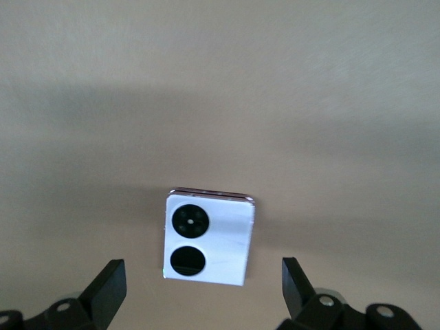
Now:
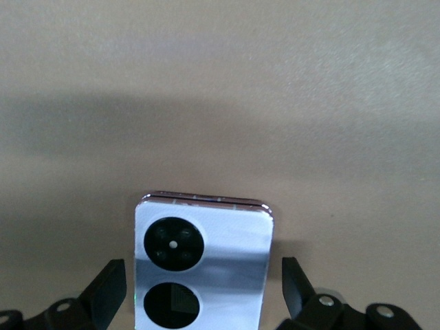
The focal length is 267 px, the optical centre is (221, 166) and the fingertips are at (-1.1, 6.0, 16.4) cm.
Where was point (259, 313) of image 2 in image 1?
[244, 266]
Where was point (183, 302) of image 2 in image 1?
[195, 258]
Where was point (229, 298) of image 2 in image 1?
[225, 256]
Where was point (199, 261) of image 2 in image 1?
[206, 232]
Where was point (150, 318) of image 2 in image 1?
[173, 269]
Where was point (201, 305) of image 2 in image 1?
[206, 260]
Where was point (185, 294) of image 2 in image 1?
[196, 253]
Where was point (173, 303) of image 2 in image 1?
[189, 259]
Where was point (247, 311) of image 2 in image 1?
[237, 265]
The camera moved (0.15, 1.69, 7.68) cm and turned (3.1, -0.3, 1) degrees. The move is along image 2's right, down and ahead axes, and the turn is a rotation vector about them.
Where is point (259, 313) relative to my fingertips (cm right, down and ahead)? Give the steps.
Same point in image 1: (244, 266)
Lens distortion: small
Corrected for the turn = (244, 266) rotated by (-3.1, 0.3, -1) degrees = (248, 282)
Disparity in y = 282 − 313 = -31 px
Pixels from centre = 282 − 166 = 116 px
Depth = (focal length × move down − pixels from centre × move ahead) / disparity = (267 × 1.69 − 116 × 7.68) / (-31) = (451.23 − 890.88) / (-31) = -439.65 / (-31) = 14.2 cm
Right of the camera = (x − centre x) × depth / focal length = (259 − 221) × 14.2 / 267 = 2.0 cm
Down from the camera = (y − centre y) × depth / focal length = (313 − 166) × 14.2 / 267 = 7.8 cm
From the fingertips = (right, down, depth) − fingertips = (2.0, 7.8, 14.2) − (-1.1, 6.0, 16.4) = (3.1, 1.8, -2.2) cm
Between the fingers? maybe
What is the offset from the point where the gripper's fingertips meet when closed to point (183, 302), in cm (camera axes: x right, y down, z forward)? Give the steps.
Same point in image 1: (195, 258)
Lens distortion: small
Corrected for the turn = (195, 258) rotated by (-3.1, 0.3, -1) degrees = (198, 275)
Disparity in y = 275 − 302 = -27 px
Pixels from centre = 275 − 166 = 109 px
Depth = (focal length × move down − pixels from centre × move ahead) / disparity = (267 × 1.69 − 109 × 7.68) / (-27) = (451.23 − 837.12) / (-27) = -385.89 / (-27) = 14.3 cm
Right of the camera = (x − centre x) × depth / focal length = (183 − 221) × 14.3 / 267 = -2.0 cm
Down from the camera = (y − centre y) × depth / focal length = (302 − 166) × 14.3 / 267 = 7.3 cm
From the fingertips = (right, down, depth) − fingertips = (-2.0, 7.3, 14.3) − (-1.1, 6.0, 16.4) = (-0.9, 1.3, -2.1) cm
Between the fingers? maybe
